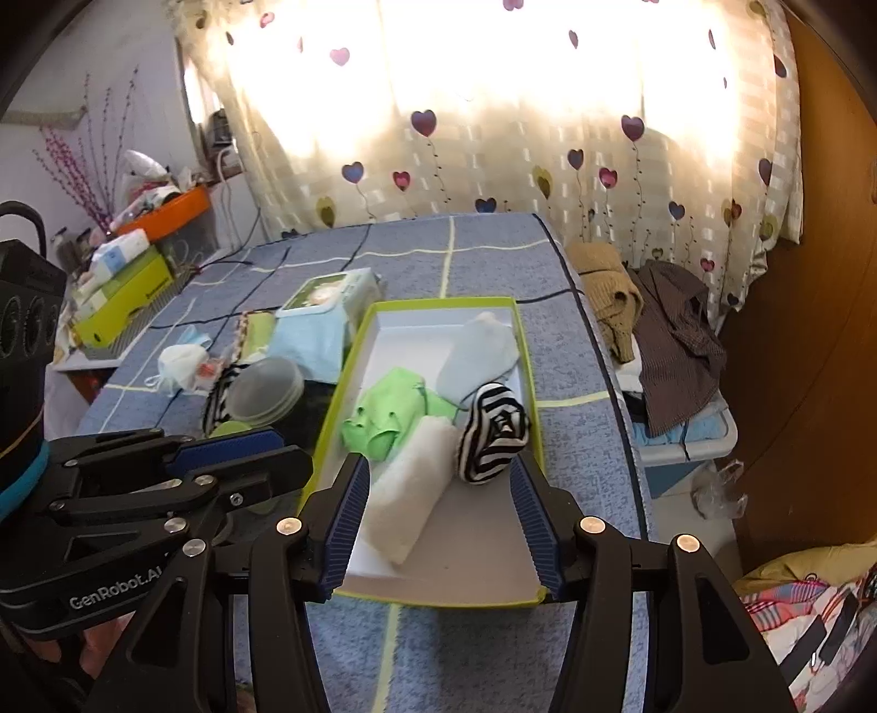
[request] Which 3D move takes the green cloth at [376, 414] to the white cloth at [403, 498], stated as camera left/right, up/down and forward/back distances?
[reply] 2.8 cm to the right, 4.6 cm down, 6.7 cm back
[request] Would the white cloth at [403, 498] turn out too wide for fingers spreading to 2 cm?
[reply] yes
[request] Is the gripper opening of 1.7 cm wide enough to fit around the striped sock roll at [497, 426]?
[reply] no
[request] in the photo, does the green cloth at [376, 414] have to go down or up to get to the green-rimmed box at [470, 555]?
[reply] down
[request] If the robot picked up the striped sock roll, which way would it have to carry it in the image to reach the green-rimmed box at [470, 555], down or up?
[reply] down
